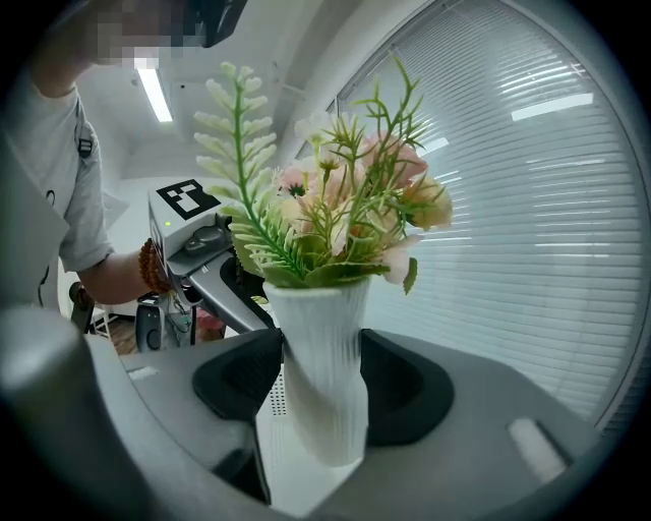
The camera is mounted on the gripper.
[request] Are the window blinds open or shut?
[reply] The blinds over the window are shut.
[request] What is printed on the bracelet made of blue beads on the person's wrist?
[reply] The beads are reddish-brown, with no visible print.
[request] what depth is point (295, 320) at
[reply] Roughly 8.2 cm.
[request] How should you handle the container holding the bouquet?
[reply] Grip its body gently and keep it level.
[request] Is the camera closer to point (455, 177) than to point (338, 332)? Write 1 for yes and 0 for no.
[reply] 0
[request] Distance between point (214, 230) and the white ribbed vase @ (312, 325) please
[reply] I get 14.4 cm.
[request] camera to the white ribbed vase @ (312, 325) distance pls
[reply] Looks like 8.0 cm.
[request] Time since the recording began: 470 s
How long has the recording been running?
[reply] 470 s
